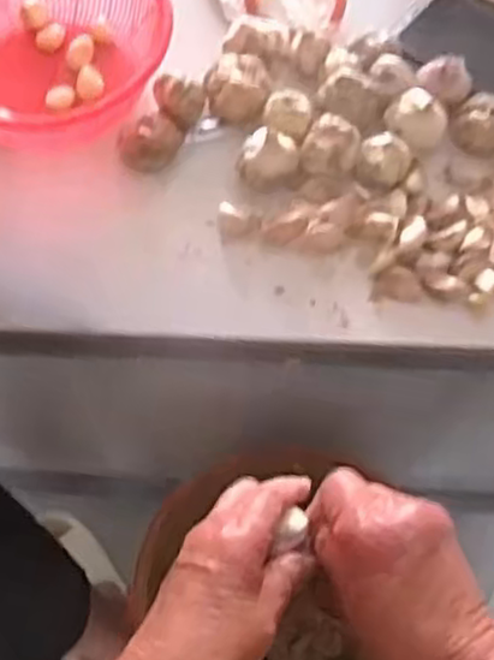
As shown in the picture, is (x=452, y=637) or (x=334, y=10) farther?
(x=334, y=10)

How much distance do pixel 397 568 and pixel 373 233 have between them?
24.8 cm

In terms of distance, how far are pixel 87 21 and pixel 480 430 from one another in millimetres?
501

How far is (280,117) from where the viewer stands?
1.922 ft

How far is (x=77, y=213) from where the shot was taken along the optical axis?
590 mm

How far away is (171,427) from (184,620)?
1.782ft

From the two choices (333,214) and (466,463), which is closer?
(333,214)

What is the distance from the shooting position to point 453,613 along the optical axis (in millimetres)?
374

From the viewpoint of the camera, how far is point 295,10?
0.638 meters

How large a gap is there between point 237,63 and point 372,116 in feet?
0.324

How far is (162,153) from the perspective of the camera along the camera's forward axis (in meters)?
0.577

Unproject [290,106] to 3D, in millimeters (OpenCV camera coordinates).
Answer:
(29, -149, 585)

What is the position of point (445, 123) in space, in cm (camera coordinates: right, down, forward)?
(13.1, -13.6, 58.2)

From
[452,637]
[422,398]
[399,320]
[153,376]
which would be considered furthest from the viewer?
[153,376]

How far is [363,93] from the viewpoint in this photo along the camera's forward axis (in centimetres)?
58.5

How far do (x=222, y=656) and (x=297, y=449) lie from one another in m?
0.533

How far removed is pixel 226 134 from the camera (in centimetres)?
60.3

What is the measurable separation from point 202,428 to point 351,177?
1.336ft

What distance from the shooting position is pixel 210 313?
1.768ft

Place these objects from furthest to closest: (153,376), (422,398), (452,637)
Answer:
(153,376)
(422,398)
(452,637)

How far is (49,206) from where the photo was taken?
1.934 feet

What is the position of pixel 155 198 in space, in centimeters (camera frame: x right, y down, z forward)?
(-6.2, -8.8, 58.6)

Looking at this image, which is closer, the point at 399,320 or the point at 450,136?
the point at 399,320
